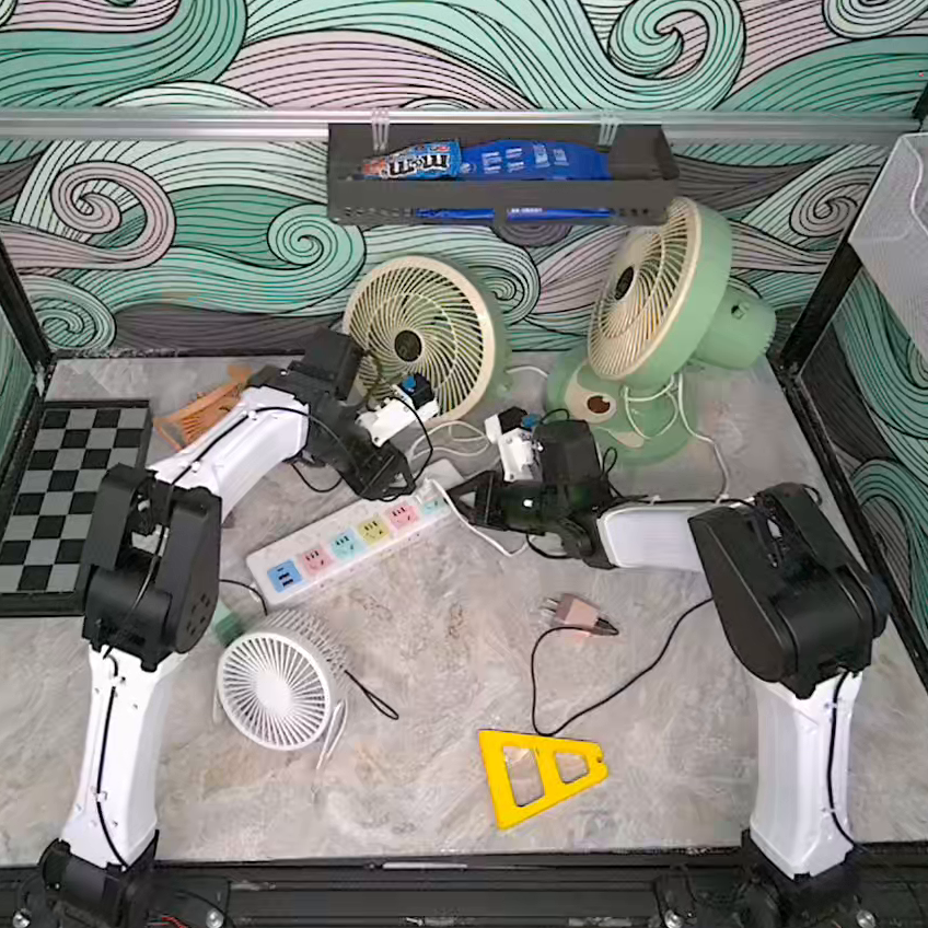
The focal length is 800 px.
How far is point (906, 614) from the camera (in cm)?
100.7
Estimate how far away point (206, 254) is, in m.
1.142
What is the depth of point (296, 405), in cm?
73.2
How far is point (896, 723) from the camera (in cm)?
87.0
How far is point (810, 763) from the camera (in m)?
0.592
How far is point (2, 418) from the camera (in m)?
1.173
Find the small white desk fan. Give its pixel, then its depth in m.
(279, 681), 0.798 m
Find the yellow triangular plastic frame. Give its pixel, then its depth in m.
(508, 811), 0.807 m
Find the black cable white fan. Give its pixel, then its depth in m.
(280, 676), 0.796 m
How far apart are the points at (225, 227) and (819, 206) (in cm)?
81.1
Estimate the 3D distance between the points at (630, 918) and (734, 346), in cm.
62.8
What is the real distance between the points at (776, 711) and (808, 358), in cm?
82.1
